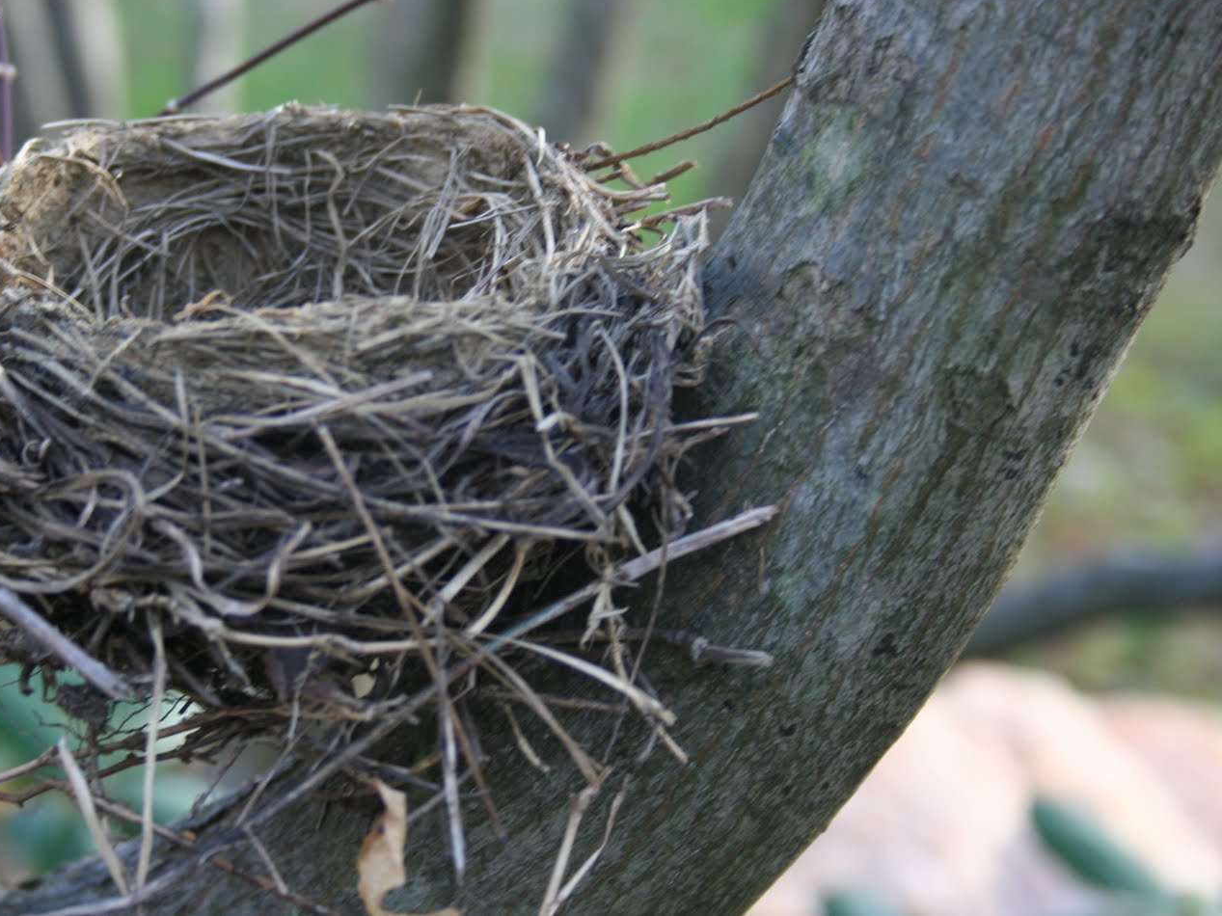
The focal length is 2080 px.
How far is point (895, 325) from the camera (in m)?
0.324
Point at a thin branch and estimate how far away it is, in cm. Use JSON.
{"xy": [5, 604], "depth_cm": 32.5}
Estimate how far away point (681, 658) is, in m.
0.335
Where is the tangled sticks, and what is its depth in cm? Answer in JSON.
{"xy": [285, 409], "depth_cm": 34.2}
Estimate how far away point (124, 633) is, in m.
0.335
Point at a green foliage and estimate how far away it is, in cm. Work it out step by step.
Location: (1090, 850)
Edges: (1029, 807), (1160, 895)
Size in the image = √((1160 − 1029)² + (895 − 807)²) = 158 px
Real size ≈ 4.1 cm
Depth = focal length × real size ÷ size in the image = 2080 × 4.1 ÷ 158 = 54.0 cm
